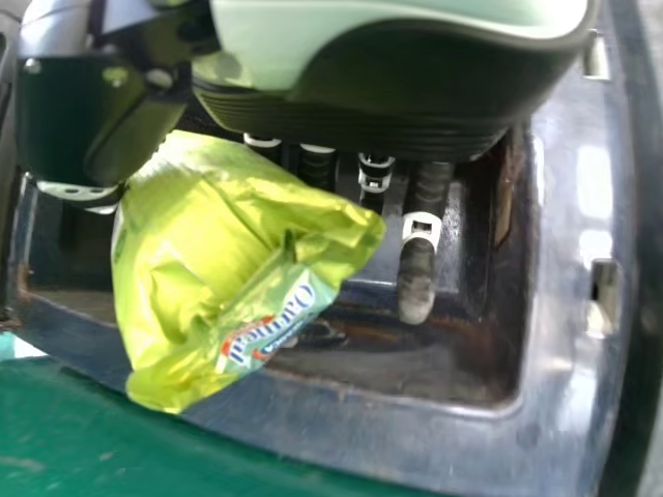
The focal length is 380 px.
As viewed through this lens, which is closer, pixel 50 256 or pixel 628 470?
pixel 628 470

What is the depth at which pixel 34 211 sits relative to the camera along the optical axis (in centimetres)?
21.0

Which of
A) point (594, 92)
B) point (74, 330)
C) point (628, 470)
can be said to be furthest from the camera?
point (74, 330)

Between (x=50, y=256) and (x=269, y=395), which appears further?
(x=50, y=256)

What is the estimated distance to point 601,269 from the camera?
0.115 m

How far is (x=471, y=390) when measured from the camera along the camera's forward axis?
133 mm

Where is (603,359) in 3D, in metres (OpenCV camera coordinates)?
(0.090, 0.048, 0.108)

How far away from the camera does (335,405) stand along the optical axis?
0.138 m

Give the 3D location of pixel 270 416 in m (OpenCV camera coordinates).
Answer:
(-0.031, 0.081, 0.144)

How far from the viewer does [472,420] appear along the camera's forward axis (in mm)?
121

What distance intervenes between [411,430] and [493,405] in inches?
1.24

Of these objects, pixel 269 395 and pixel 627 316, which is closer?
pixel 627 316

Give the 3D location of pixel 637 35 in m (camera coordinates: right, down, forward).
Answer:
(0.106, -0.069, 0.100)

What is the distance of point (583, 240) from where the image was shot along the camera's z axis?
0.120 metres

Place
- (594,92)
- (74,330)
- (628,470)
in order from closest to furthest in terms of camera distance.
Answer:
(628,470)
(594,92)
(74,330)

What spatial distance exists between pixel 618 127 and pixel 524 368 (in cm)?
9.4

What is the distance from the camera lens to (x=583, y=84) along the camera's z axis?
0.401 feet

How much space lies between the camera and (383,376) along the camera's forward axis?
15.6 cm

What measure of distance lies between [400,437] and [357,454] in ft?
0.061

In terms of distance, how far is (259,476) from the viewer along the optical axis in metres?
0.131

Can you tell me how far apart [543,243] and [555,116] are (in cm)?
4.9

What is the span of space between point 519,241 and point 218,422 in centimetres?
15.0
